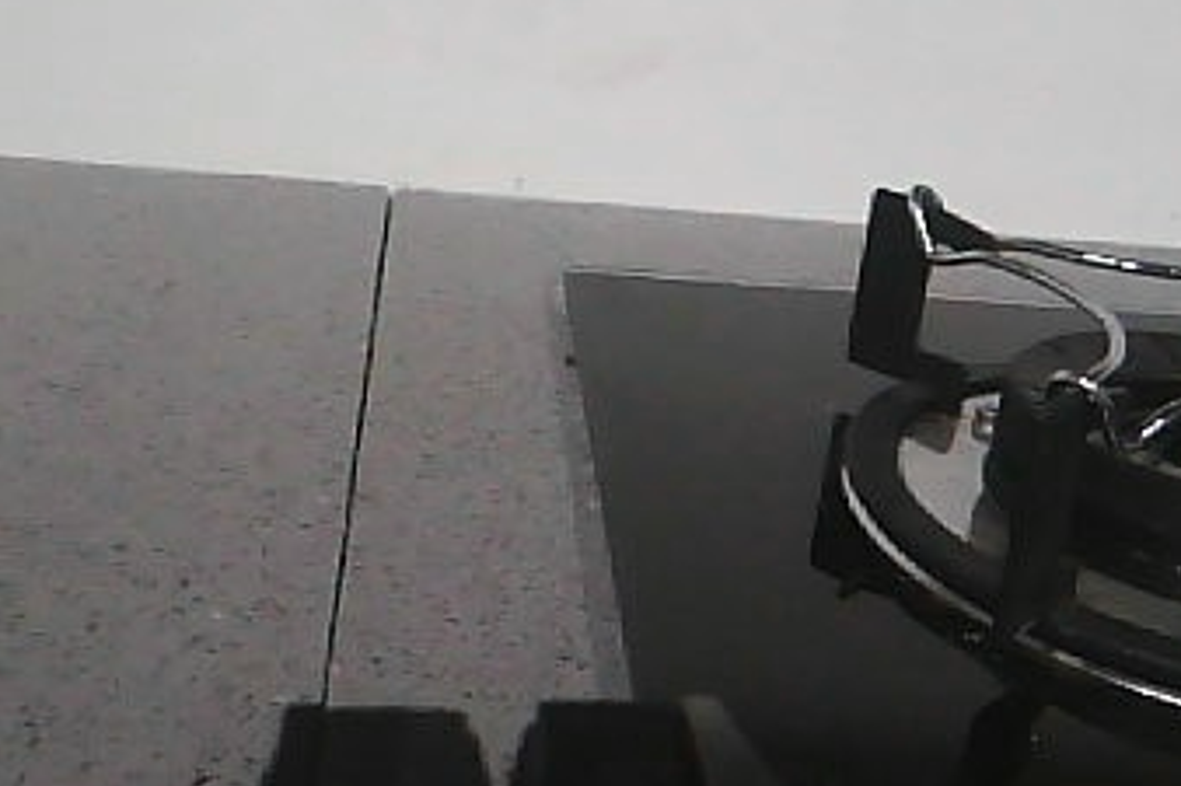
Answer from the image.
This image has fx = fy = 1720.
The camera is 183 mm above the countertop.
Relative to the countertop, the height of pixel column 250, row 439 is 0 mm.
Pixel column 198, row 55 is 42 mm above the countertop.
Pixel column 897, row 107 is 43 mm above the countertop.
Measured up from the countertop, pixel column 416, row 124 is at 22 mm.
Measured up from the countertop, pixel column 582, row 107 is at 34 mm.
